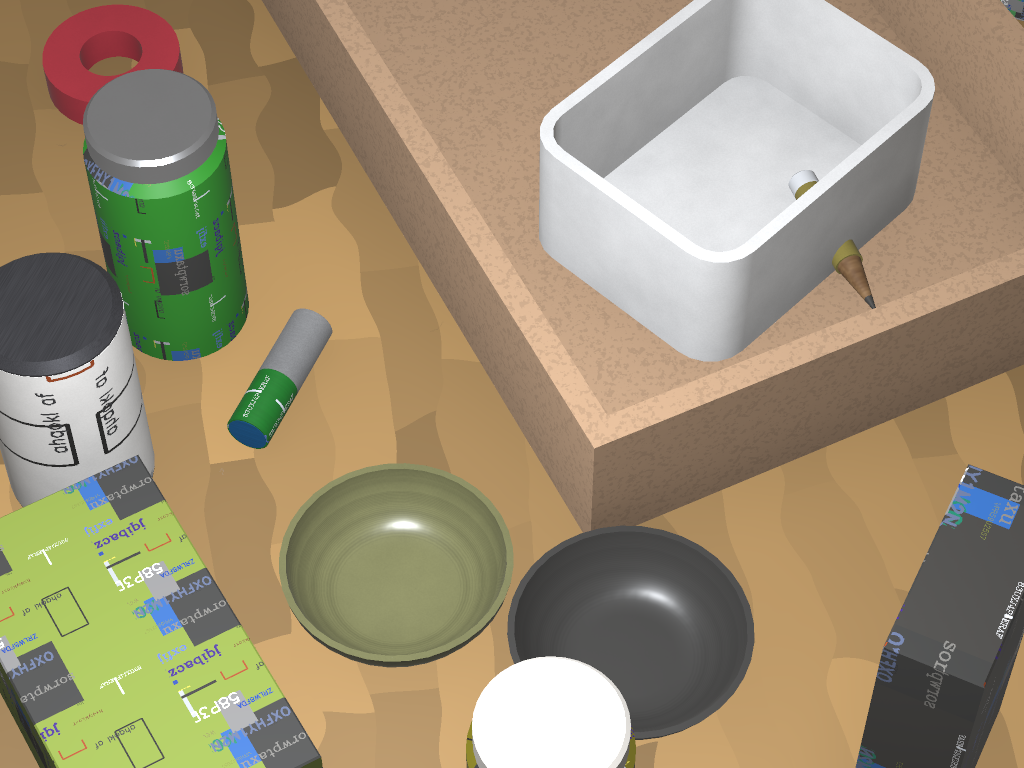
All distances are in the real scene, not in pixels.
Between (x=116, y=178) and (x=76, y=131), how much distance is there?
0.197 m

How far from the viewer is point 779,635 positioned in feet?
3.570

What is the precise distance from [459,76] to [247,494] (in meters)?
0.274

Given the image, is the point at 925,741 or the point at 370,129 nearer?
the point at 925,741

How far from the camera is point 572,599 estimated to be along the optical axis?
1.090 metres

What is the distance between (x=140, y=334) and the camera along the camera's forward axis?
1.162 metres

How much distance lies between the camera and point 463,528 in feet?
3.637

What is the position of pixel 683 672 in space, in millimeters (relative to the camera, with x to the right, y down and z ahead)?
(74, 124, 1073)

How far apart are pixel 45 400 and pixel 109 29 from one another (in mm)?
308

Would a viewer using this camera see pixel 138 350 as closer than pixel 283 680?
No

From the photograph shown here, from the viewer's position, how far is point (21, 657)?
3.286ft

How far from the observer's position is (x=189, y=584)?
1022 millimetres

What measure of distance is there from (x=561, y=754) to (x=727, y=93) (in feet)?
1.459

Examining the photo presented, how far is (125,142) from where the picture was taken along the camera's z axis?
1071 mm

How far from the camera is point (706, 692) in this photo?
1.059 m

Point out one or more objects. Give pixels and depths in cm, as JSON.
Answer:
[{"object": "battery", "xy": [279, 379], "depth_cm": 114.7}]

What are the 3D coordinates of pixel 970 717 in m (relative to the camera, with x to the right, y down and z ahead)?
(0.167, 0.122, 0.907)

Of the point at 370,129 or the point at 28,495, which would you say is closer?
the point at 28,495
